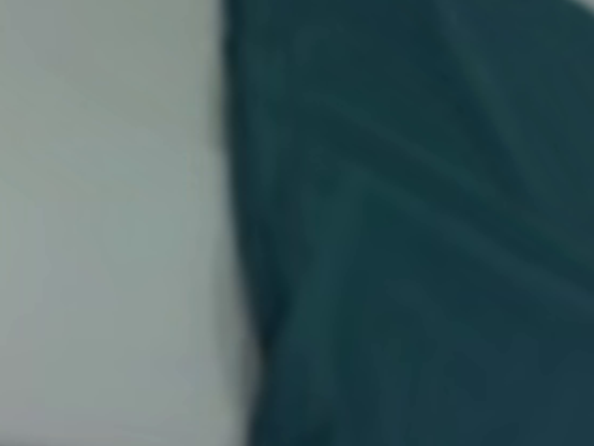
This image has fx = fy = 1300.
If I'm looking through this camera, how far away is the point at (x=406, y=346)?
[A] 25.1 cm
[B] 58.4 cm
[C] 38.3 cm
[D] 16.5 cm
[C] 38.3 cm
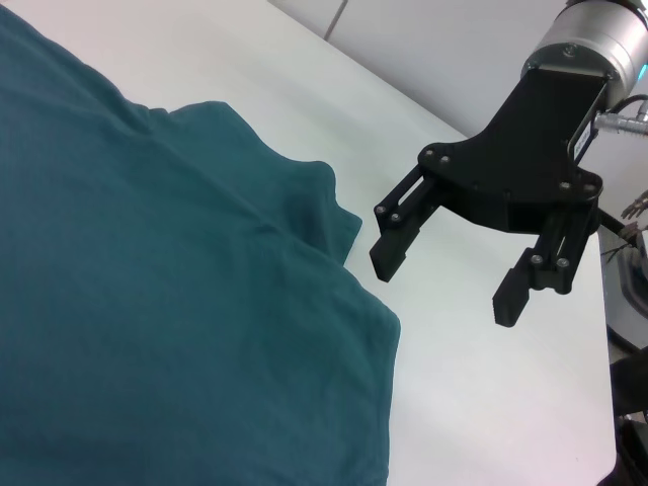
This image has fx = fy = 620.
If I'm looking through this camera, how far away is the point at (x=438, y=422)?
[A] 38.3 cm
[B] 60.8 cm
[A] 38.3 cm
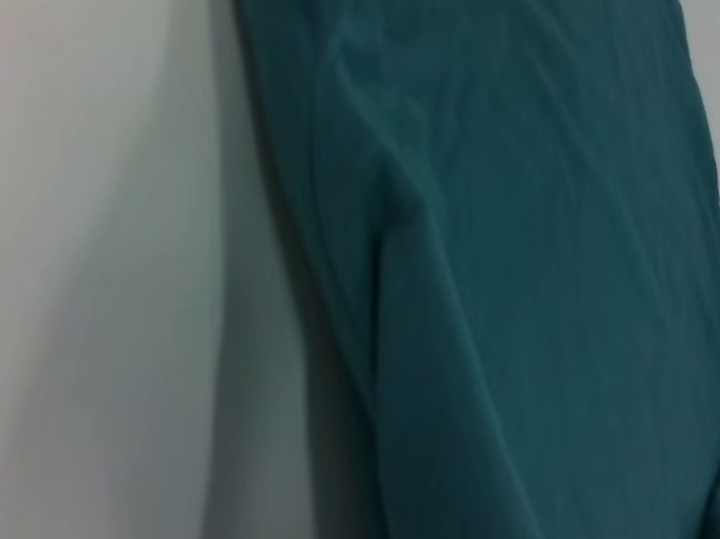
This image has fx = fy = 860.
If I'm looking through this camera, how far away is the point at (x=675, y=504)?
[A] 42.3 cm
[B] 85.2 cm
[A] 42.3 cm
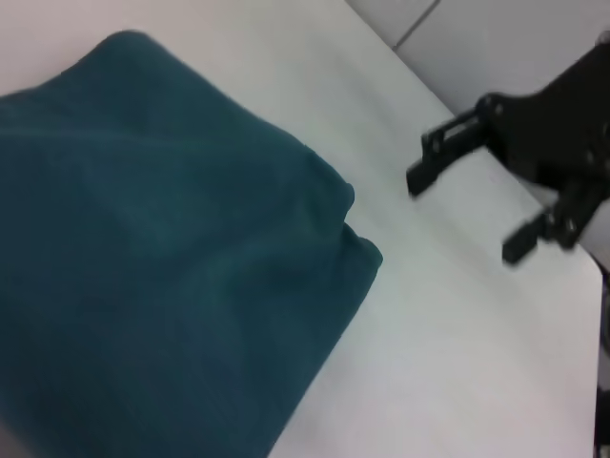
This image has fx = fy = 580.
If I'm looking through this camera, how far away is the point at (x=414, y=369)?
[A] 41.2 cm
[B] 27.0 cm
[A] 41.2 cm
